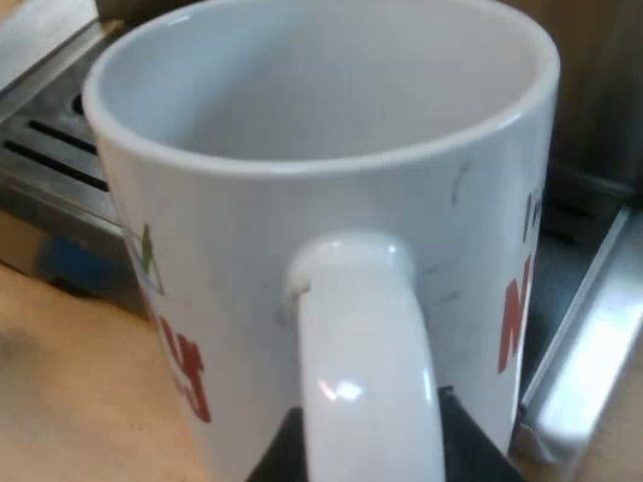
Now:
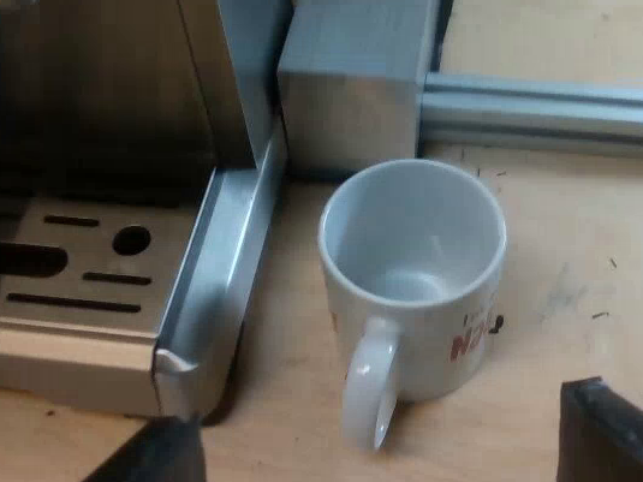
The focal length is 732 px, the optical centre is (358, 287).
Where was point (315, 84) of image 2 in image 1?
out of view
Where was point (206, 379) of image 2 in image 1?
[564, 474]
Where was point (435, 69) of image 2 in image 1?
out of view
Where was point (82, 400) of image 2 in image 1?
hidden
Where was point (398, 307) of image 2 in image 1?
out of view
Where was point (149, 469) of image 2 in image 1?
on the gripper
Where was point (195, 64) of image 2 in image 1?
out of view
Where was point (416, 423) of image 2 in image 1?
out of view
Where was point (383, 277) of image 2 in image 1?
out of view
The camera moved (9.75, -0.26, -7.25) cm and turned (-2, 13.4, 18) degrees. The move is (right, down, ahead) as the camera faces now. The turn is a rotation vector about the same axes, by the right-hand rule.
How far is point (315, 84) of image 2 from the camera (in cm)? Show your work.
Same point in image 1: out of view, so can't triangulate
Depth by eye ≈ 40.0 cm
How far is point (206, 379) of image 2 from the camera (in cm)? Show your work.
Same point in image 1: (564, 474)
Lens distortion: small
Without the rotation = (564, 474) rotated by (2, -13.4, -18) degrees = (430, 397)
Disparity in x = 430 - 206 = 224 px
Pixels from centre = 430 - 358 = 72 px
Depth = (focal length * move right - pixels from centre * move ahead) / disparity = (732 * 9.75 - 72 * (-7.25)) / 224 = (7137 - (-522)) / 224 = 7659 / 224 = 34.2 cm
